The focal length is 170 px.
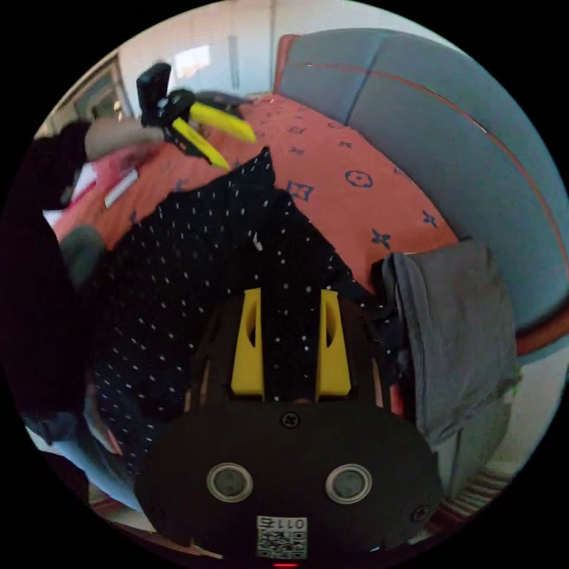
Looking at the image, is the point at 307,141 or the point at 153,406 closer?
the point at 153,406

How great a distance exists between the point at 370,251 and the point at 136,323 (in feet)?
1.344

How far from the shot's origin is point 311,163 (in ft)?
1.130

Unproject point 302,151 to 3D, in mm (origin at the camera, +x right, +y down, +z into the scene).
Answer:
(56, -379, 364)

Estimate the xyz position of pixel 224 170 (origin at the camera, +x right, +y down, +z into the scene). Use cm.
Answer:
(-14.1, -29.1, 33.5)

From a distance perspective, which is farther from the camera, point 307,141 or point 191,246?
point 307,141

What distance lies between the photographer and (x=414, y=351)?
149 mm

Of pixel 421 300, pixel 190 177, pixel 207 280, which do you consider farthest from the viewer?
pixel 190 177

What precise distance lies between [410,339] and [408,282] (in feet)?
0.226

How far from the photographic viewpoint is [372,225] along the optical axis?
277mm

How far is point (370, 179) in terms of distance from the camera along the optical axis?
1.056 feet

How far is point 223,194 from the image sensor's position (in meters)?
0.287

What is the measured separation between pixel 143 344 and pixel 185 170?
0.444 meters

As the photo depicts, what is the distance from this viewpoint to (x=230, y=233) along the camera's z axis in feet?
0.847

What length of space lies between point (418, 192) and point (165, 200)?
63.1 centimetres

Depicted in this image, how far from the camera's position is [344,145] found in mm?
377

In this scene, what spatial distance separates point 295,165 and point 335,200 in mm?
151

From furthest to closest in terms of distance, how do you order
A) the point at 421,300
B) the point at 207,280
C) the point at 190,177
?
the point at 190,177 → the point at 207,280 → the point at 421,300

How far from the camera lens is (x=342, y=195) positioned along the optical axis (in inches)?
11.99

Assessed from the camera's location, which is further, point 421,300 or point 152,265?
point 152,265

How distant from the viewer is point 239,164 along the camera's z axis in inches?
13.57

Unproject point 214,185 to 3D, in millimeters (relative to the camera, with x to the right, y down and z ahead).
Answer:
(-143, -221, 296)

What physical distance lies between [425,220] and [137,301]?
23.52 inches
